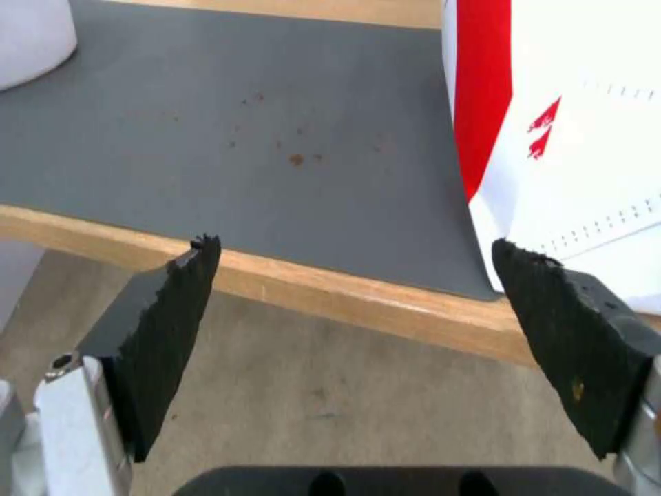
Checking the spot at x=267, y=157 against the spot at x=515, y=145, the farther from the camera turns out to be the spot at x=267, y=157.
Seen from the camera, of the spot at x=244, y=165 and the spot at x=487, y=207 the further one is the spot at x=244, y=165.
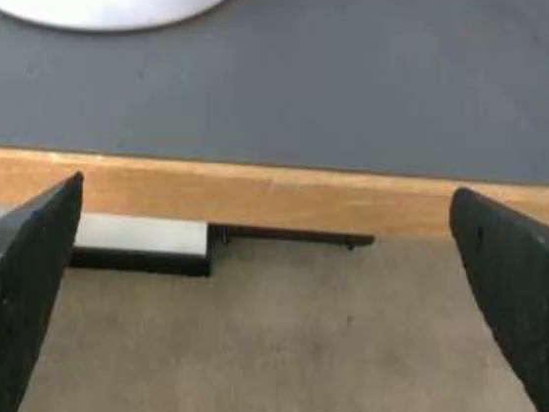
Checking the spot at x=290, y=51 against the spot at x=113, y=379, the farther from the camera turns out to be the spot at x=113, y=379.
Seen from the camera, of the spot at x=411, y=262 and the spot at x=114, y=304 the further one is the spot at x=411, y=262.
